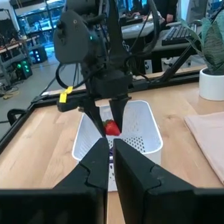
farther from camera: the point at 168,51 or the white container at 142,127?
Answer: point at 168,51
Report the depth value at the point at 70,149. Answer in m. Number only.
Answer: 0.499
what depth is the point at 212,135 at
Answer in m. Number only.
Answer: 0.450
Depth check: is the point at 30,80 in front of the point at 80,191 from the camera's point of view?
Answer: no
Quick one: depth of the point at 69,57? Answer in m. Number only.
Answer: 0.308
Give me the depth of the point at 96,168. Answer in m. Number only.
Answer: 0.070
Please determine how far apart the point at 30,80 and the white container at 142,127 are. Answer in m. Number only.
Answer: 4.565
